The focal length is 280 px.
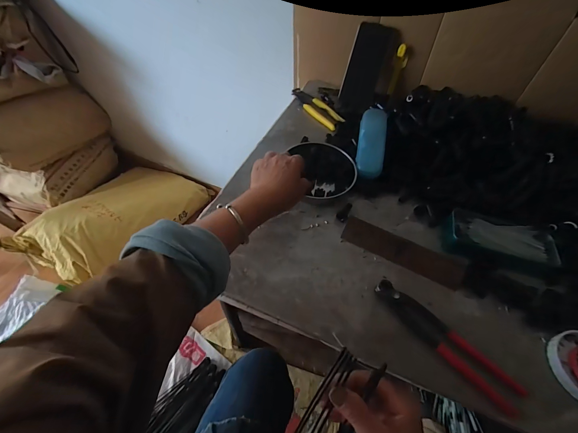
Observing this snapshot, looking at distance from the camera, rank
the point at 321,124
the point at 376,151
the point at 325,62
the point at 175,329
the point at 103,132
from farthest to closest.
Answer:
the point at 103,132 → the point at 325,62 → the point at 321,124 → the point at 376,151 → the point at 175,329

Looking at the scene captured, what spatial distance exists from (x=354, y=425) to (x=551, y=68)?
0.733 metres

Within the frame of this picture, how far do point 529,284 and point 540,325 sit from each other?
55mm

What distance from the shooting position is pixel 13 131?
105.0 centimetres

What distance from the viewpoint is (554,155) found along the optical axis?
1.718 ft

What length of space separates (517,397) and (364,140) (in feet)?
1.421

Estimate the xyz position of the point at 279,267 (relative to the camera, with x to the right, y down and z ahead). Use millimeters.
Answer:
(-14, 76, 409)

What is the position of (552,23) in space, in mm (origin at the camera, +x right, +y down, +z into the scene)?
(491, -360, 515)

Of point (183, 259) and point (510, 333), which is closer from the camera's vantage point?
point (183, 259)

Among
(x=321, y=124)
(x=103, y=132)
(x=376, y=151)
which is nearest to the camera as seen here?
(x=376, y=151)

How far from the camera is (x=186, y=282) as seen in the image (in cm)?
23.9

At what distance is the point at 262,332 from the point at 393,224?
2.501 ft

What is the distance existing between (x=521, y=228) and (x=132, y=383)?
546 mm

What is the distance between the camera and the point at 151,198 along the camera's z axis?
128.5 centimetres

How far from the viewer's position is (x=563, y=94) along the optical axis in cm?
58.2

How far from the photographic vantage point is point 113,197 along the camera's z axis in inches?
48.35

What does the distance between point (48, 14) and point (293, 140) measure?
1152mm

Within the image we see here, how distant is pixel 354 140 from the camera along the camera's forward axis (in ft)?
1.876

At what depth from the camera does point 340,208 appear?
0.482m

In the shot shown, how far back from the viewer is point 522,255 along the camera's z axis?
42.1 cm

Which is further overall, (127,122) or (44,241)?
(127,122)

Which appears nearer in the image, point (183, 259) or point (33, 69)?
point (183, 259)

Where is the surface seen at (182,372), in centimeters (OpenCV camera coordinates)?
(-38.0, 56.0, 99.1)
